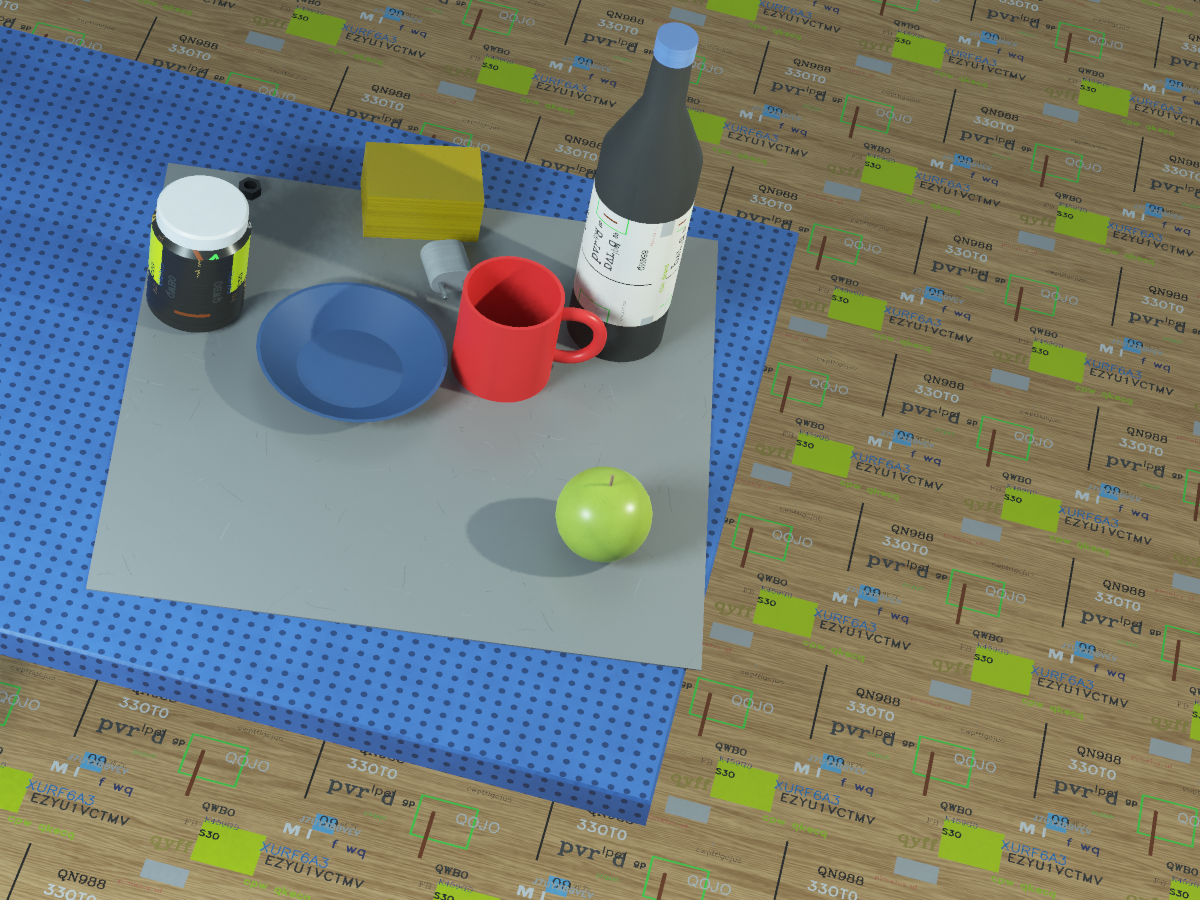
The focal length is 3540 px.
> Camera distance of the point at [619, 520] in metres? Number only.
2.54
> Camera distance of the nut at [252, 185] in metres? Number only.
2.79
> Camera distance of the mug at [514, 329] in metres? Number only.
2.62
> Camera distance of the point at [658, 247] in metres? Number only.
2.63
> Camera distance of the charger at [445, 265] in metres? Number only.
2.73
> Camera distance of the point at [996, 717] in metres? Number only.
3.50
